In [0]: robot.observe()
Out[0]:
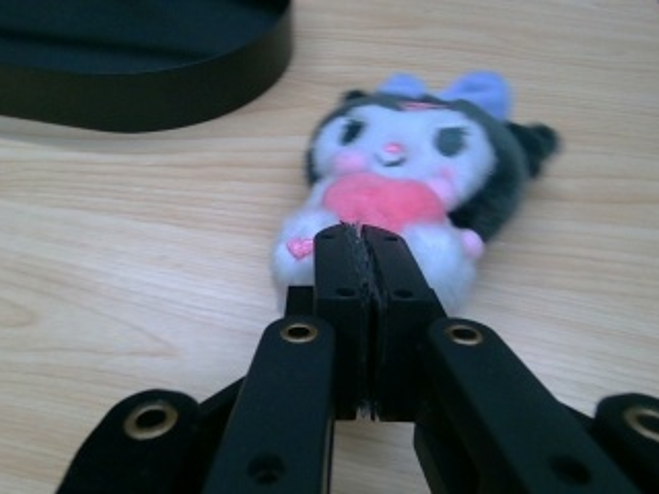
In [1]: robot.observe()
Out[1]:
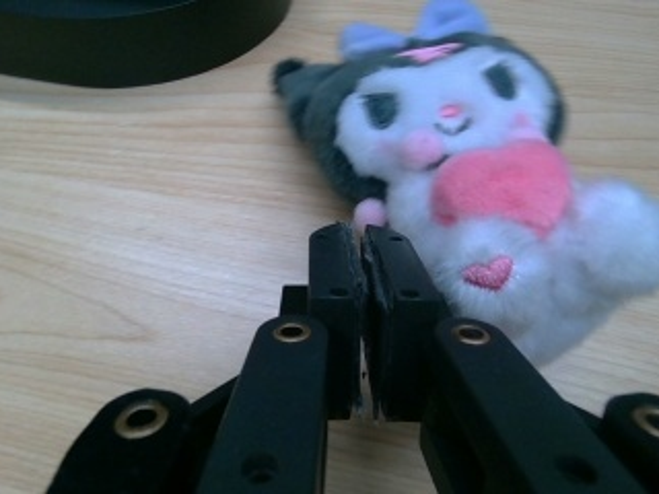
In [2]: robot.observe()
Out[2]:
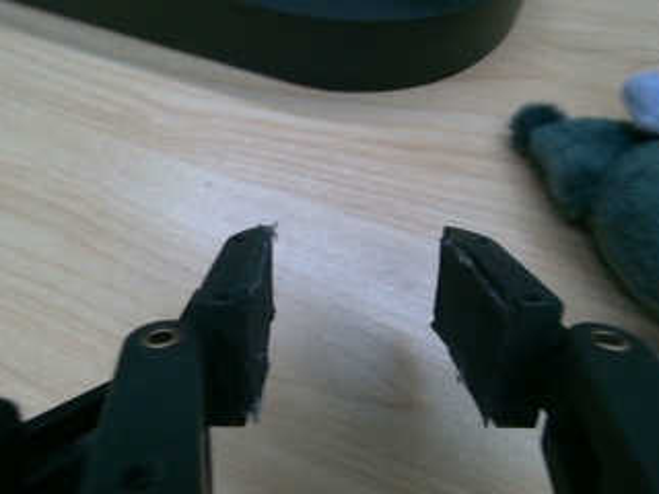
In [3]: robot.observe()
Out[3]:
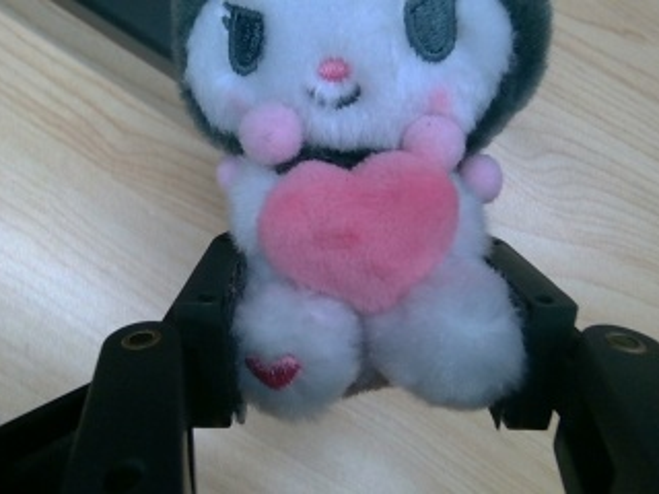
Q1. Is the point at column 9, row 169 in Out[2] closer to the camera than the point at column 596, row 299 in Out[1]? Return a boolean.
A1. false

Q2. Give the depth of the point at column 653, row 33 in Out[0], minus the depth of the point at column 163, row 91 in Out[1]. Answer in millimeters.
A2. 99 millimetres

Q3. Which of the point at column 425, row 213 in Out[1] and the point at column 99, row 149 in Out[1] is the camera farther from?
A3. the point at column 99, row 149 in Out[1]

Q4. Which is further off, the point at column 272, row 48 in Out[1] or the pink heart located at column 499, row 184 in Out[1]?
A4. the point at column 272, row 48 in Out[1]

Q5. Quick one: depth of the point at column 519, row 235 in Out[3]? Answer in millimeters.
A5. 203 millimetres

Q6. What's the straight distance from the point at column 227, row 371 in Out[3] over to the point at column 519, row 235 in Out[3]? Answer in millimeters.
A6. 165 millimetres

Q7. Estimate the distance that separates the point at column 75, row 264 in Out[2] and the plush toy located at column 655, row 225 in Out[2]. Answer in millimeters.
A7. 155 millimetres

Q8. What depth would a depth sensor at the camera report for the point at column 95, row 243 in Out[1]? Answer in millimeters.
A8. 140 millimetres

